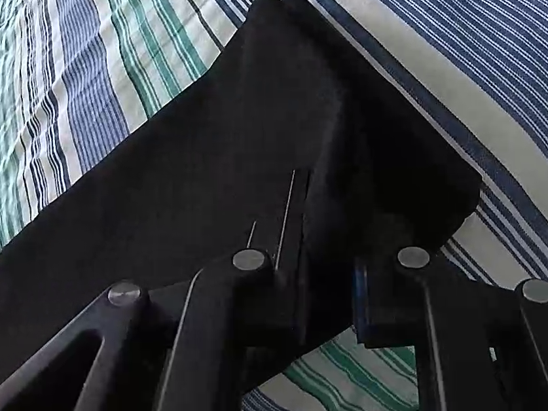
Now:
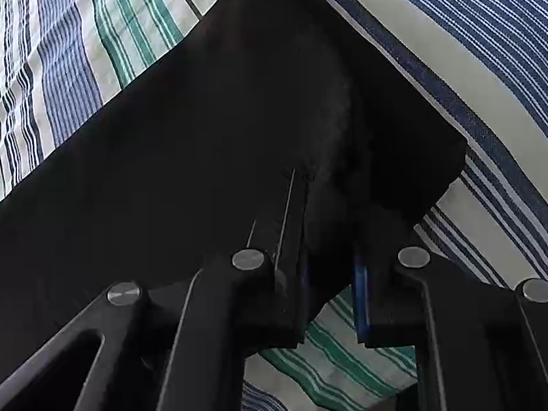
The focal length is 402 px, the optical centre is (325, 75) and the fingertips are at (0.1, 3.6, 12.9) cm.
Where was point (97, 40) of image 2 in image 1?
[123, 72]
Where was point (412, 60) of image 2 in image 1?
[430, 100]
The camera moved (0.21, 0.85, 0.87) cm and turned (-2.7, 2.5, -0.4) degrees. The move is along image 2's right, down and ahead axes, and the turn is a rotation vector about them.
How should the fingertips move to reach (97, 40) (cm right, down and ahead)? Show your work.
In image 1: (123, 72)
Lens distortion: too large to triangulate
Estimated depth ≈ 23.6 cm
Right of the camera ≈ -15.2 cm
Down from the camera ≈ -2.3 cm
From the fingertips = (right, down, depth) − fingertips = (-15.2, -2.3, 23.6) − (0.1, 3.6, 12.9) = (-15.3, -5.9, 10.7) cm
Between the fingers? no
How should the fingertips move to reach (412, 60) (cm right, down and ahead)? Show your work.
In image 1: (430, 100)
Lens distortion: small
With the camera's turn undone = (430, 100) rotated by (2.7, -2.5, 0.4) degrees = (411, 82)
Disparity in y = 82 − 60 = 22 px
Pixels from centre = 82 − 75 = 7 px
Depth = (focal length × move down − pixels from centre × move ahead) ÷ disparity = (402 × 0.85 − 7 × 0.87) ÷ 22 = (341.7 − 6.09) ÷ 22 = 335.61 ÷ 22 = 15.3 cm
Right of the camera = (x − centre x) × depth ÷ focal length = (412 − 325) × 15.3 ÷ 402 = 3.3 cm
Down from the camera = (y − centre y) × depth ÷ focal length = (60 − 75) × 15.3 ÷ 402 = -0.6 cm
From the fingertips = (right, down, depth) − fingertips = (3.3, -0.6, 15.3) − (0.1, 3.6, 12.9) = (3.2, -4.2, 2.4) cm
Between the fingers? no
